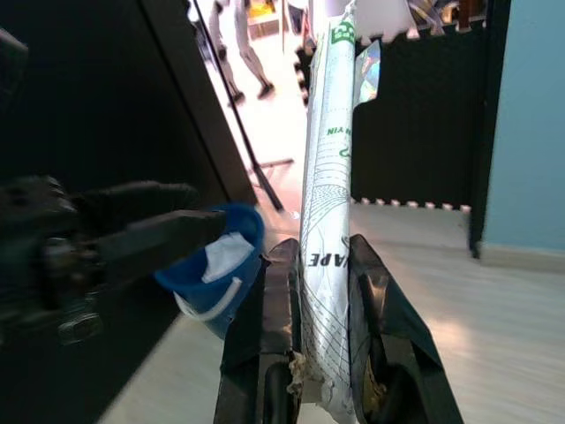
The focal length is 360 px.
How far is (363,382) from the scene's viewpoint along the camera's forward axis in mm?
70

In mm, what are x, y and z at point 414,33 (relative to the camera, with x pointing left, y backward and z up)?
(-305, -840, 411)

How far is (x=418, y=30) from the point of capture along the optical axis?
2.752ft

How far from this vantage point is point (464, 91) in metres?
0.856

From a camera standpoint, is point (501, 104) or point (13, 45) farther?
point (501, 104)

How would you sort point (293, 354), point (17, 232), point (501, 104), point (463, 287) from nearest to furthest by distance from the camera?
point (293, 354) < point (17, 232) < point (501, 104) < point (463, 287)

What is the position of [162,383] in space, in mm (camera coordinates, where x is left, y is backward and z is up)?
(309, -899, -446)

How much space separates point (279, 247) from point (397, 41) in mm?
906

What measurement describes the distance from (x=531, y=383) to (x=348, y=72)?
89.2cm

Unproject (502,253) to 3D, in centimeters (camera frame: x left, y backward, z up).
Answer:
(-54.6, -89.4, -11.4)

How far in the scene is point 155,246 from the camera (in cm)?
15.1

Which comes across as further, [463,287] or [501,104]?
[463,287]

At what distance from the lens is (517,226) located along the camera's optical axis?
2.733 ft

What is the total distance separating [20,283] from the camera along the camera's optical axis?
124 millimetres

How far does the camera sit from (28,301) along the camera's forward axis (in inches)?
4.96

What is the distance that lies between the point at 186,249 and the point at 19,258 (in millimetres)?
63

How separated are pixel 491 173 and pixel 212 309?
0.700 m

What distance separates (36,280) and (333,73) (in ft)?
0.434

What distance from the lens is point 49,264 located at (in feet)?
0.419

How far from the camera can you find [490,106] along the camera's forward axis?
0.748 metres

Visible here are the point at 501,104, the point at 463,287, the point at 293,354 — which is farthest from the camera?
the point at 463,287

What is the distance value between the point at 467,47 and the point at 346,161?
0.868m

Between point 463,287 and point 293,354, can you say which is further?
point 463,287
